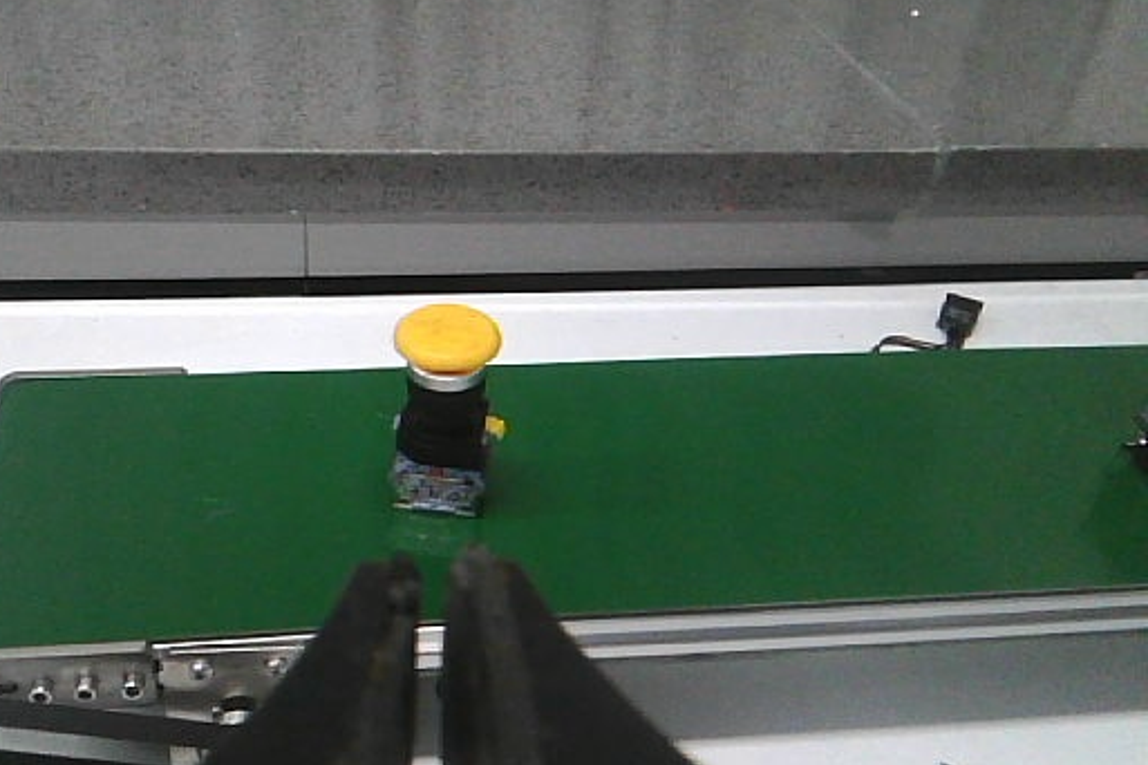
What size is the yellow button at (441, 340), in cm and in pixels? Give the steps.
Real span ≈ 3.7 cm
Edges: (394, 340), (500, 340)
Span in the image = 500 - 394 = 106 px
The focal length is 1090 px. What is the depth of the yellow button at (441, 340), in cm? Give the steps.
Distance from the camera = focal length · real span / span in the image = 1090 · 3.7 / 106 = 38.0 cm
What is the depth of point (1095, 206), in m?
0.691
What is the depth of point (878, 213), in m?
0.671
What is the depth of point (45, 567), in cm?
38.5
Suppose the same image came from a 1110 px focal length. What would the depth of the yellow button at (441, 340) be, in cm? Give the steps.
Distance from the camera = focal length · real span / span in the image = 1110 · 3.7 / 106 = 38.7 cm
